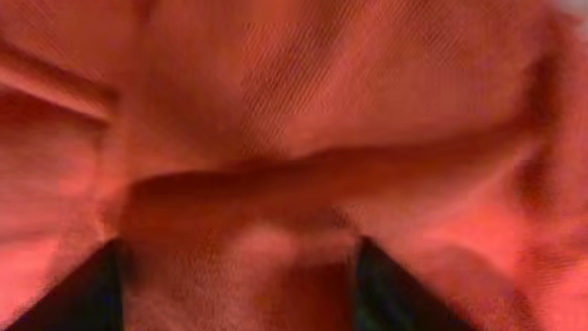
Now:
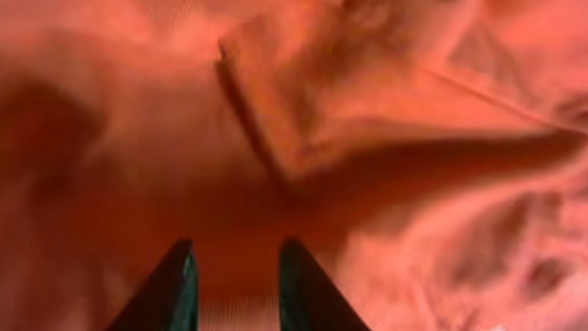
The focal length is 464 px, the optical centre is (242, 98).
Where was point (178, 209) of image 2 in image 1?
out of view
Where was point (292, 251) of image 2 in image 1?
on the gripper
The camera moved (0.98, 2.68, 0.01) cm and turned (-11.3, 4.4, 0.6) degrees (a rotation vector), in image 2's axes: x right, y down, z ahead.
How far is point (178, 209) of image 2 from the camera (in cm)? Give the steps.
In image 1: out of view, so can't triangulate
Estimated depth ≈ 12.2 cm
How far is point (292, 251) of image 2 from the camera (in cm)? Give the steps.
In image 1: it moves with the camera, so can't triangulate
Estimated depth ≈ 8.5 cm
